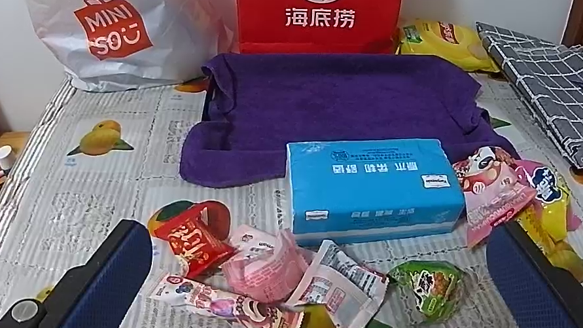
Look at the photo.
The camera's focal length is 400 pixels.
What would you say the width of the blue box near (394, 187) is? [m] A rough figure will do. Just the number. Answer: 0.09
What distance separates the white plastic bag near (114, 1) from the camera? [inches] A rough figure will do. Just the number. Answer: 17
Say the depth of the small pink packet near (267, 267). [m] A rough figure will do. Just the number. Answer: 0.29
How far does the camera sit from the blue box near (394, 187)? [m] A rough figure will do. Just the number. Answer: 0.34
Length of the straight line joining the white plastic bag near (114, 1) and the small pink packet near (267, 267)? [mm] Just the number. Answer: 366
